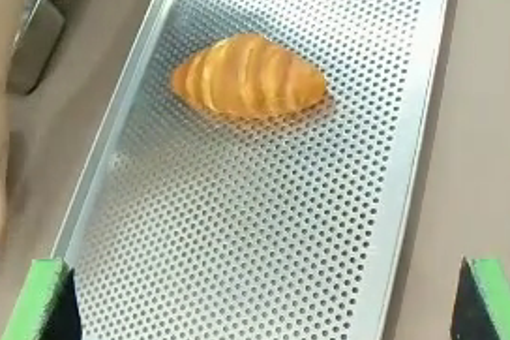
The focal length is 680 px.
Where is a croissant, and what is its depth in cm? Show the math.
Position in the image: (248, 76)
Edges: (250, 32), (250, 123)
Apparent span = 123 - 32 = 91 px
Real span ~ 7.2 cm
Distance = focal length * real span / apparent span = 680 * 7.2 / 91 = 53.8 cm
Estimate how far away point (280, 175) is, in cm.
51.7
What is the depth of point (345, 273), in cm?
44.9
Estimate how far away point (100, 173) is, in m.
0.602
